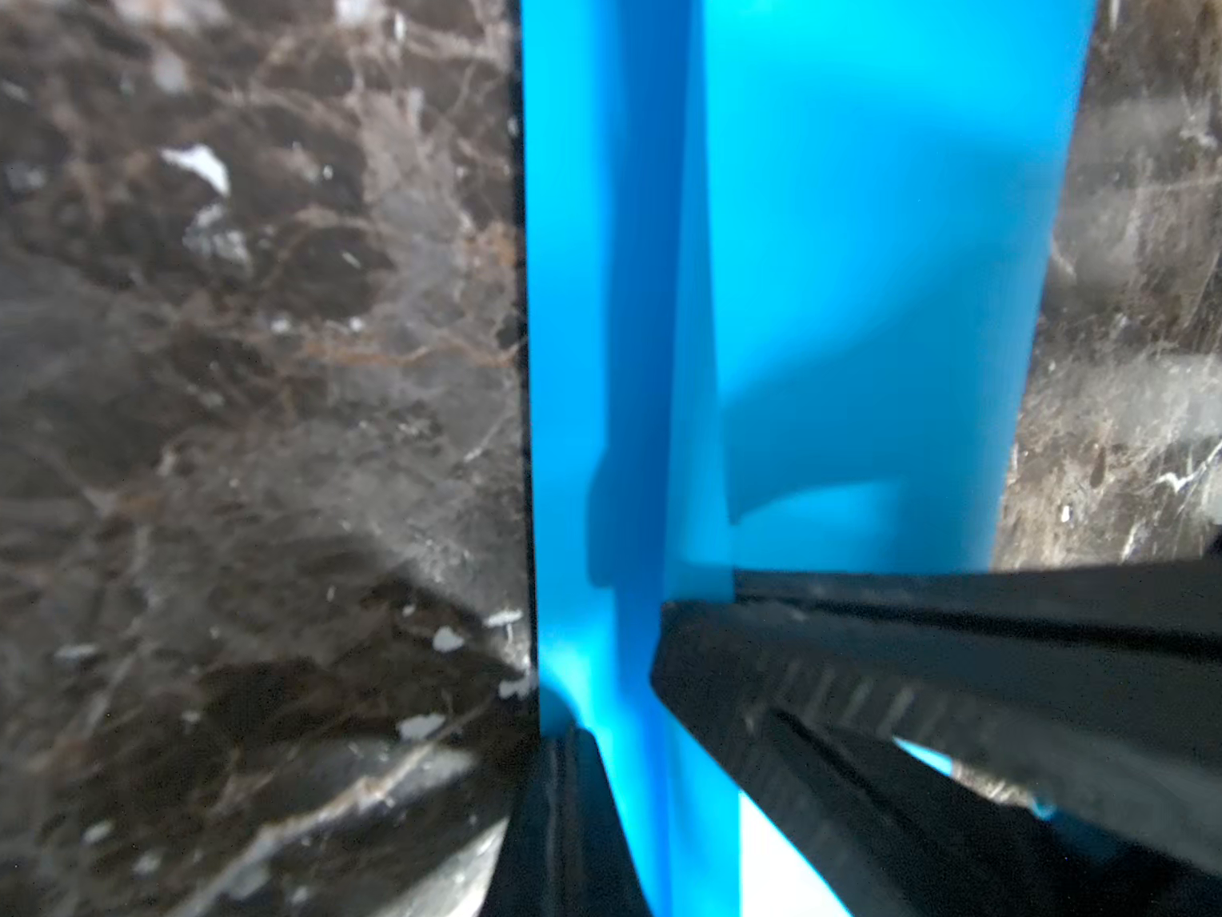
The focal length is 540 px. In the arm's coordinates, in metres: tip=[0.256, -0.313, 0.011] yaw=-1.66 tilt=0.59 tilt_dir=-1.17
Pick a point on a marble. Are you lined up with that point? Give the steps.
Marble: at (1170, 86)
Going straight down, the gripper lands at: (552, 754)
Error right in the picture ≈ 0.226 m
Error up in the picture ≈ 0.140 m
Picture right, in the arm's axes = (cos(yaw), sin(yaw)) = (cos(-1.66), sin(-1.66)) = (-0.089, -0.996)
Picture up, in the arm's axes = (-sin(yaw), cos(yaw)) = (0.996, -0.089)
Move = error right × picture right + error up × picture up = 0.226 × (-0.089, -0.996) + 0.140 × (0.996, -0.089) = (0.119, -0.238) m
Goal = tip + move = (0.256, -0.313) + (0.119, -0.238) = (0.375, -0.551) m
Length of the move = √(0.119² + (-0.238)²) = 0.266 m
Lined up (within 0.02 m)? 0.266 ≥ 0.02, so no
